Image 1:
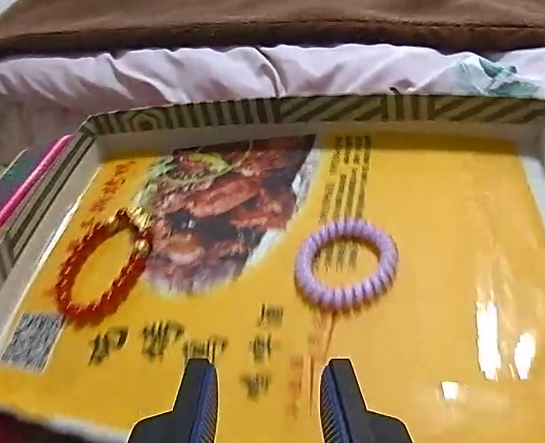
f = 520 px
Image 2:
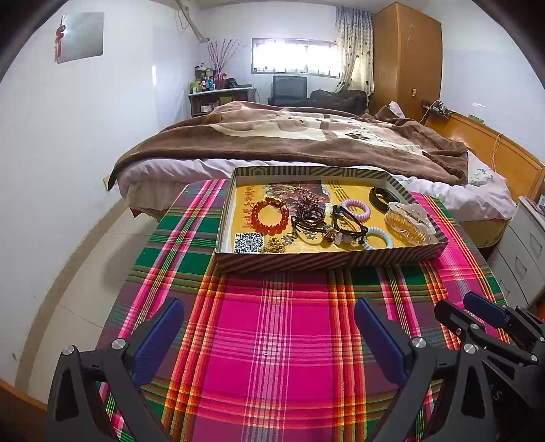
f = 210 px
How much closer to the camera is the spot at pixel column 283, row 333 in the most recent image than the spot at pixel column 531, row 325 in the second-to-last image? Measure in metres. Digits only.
0.032
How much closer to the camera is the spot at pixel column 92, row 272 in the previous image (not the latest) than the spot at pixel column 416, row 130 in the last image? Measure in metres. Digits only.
0.861
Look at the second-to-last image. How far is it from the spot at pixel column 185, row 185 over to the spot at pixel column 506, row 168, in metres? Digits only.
0.205
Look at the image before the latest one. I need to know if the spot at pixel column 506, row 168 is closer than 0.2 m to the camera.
Nope.
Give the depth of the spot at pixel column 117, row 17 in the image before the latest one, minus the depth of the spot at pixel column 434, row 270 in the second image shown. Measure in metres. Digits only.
0.430
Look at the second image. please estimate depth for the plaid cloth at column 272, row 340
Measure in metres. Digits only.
0.178
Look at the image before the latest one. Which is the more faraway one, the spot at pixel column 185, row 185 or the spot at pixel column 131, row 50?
spot at pixel column 131, row 50
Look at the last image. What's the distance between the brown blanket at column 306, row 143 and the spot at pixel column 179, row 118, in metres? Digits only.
1.810
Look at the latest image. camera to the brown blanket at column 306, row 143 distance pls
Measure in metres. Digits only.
0.757
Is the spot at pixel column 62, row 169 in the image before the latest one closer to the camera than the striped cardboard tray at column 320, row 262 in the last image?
Nope.
